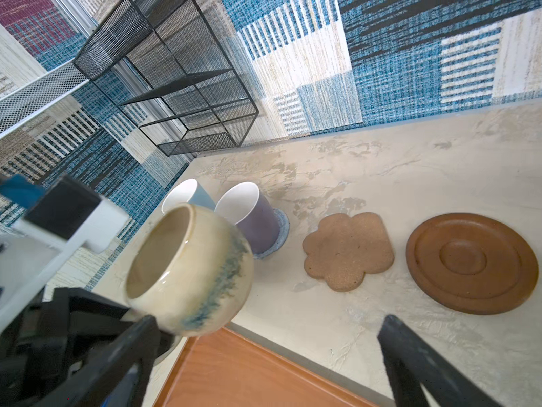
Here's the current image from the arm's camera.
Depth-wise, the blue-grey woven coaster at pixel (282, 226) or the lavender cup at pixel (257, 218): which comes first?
Of the blue-grey woven coaster at pixel (282, 226) and the lavender cup at pixel (257, 218), the camera is closer to the lavender cup.
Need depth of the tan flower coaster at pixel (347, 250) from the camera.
The photo places the tan flower coaster at pixel (347, 250) at a depth of 32.5 cm.
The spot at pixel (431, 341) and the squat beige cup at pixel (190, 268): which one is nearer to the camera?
Comparing the spot at pixel (431, 341) and the squat beige cup at pixel (190, 268), the smaller distance from the camera belongs to the squat beige cup at pixel (190, 268).
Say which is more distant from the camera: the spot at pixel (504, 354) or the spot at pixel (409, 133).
Between the spot at pixel (504, 354) and the spot at pixel (409, 133), the one lying at greater depth is the spot at pixel (409, 133).
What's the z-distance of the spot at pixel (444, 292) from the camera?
The spot at pixel (444, 292) is at a depth of 24.2 cm.
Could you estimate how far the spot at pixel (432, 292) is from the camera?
Measured from the camera, the spot at pixel (432, 292) is 24.7 cm away.
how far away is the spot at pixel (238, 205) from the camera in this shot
The depth of the spot at pixel (238, 205) is 40.6 cm.
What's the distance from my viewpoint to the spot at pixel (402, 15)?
The spot at pixel (402, 15) is at a depth of 36.2 cm.
